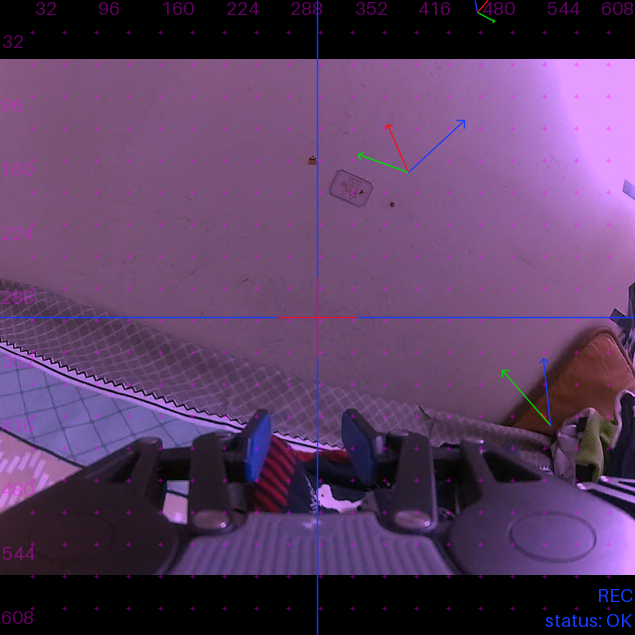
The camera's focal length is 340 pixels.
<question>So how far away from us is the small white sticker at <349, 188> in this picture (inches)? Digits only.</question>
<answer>10.7</answer>
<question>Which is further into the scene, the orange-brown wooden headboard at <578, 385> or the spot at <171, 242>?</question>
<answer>orange-brown wooden headboard at <578, 385></answer>
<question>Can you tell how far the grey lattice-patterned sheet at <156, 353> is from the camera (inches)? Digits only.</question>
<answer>11.8</answer>
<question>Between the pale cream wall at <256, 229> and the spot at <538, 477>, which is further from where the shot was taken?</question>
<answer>pale cream wall at <256, 229></answer>
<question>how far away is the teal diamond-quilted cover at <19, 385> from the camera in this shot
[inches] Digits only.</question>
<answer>7.8</answer>
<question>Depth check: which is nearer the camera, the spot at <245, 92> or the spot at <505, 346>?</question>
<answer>spot at <245, 92></answer>
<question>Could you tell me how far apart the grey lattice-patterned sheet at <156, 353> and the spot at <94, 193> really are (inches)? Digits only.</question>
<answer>6.4</answer>
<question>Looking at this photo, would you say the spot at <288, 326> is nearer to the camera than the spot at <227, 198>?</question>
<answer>No.</answer>
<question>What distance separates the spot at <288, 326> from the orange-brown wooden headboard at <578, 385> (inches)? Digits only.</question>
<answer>16.1</answer>
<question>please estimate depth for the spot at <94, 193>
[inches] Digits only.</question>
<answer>9.7</answer>
